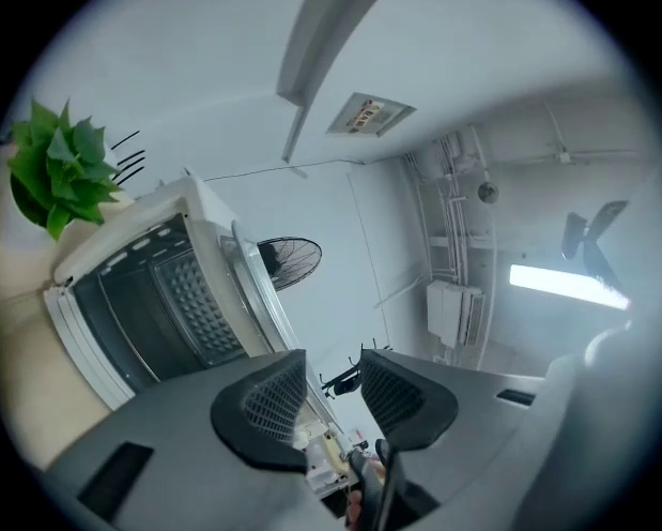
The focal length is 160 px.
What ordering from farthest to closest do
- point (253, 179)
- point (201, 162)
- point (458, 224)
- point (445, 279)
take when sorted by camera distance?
point (445, 279)
point (458, 224)
point (253, 179)
point (201, 162)

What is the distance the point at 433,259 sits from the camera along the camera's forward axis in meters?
2.117

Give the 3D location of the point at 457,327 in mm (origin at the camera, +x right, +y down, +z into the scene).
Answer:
(1649, 808, 1714)

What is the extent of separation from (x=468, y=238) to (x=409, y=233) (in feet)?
2.492

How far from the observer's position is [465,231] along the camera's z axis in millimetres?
1571

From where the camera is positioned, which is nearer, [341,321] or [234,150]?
[234,150]

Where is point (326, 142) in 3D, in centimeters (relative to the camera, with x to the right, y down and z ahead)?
(-3.8, -98.8, 112.2)

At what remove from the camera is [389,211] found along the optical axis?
1866mm

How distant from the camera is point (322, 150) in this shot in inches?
48.67

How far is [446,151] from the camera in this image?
1.327 meters

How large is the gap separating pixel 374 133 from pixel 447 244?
5.243 feet

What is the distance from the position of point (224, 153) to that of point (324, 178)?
944 millimetres

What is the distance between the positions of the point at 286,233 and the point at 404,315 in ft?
6.338

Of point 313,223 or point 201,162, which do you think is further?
point 313,223

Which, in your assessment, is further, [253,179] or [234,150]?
[253,179]

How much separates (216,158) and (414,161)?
84.48 inches

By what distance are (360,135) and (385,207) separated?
2.948 ft

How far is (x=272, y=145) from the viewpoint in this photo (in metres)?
1.015

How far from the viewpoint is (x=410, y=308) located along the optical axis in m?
2.182

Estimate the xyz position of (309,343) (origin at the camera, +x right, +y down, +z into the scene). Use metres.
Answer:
(-0.237, 0.852, 1.666)

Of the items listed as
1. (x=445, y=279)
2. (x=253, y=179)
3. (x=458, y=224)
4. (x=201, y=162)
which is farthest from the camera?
(x=445, y=279)

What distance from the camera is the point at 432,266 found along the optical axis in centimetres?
214.8

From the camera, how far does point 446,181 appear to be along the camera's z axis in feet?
4.942
